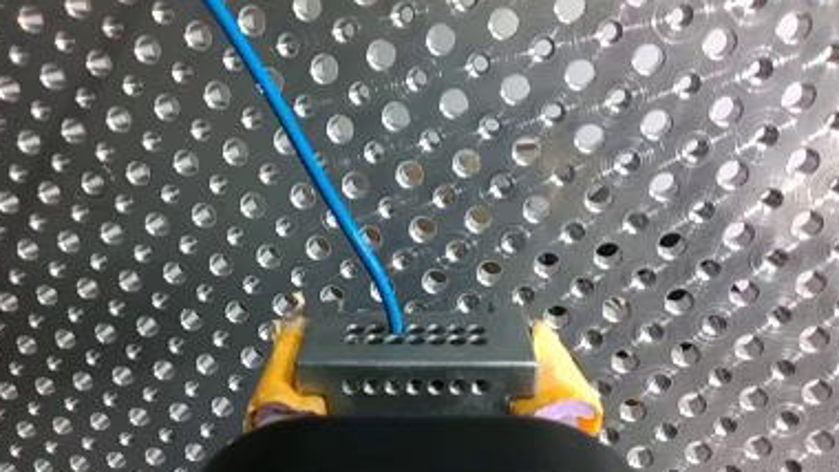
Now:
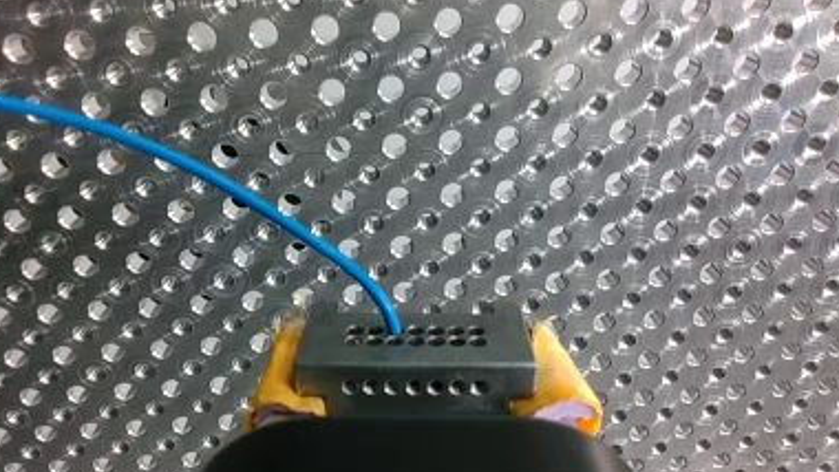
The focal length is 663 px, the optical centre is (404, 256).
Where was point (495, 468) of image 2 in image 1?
on the gripper
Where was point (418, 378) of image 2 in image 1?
moved
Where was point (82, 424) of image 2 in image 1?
out of view
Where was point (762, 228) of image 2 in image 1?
out of view
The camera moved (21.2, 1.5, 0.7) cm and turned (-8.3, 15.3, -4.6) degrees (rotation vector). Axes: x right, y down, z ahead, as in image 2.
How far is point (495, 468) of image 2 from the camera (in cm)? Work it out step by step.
In image 1: it moves with the camera, so can't triangulate
Depth by eye ~ 7.7 cm
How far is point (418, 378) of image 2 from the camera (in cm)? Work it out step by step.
In image 1: it moved, so can't triangulate
Depth by eye ~ 11.3 cm
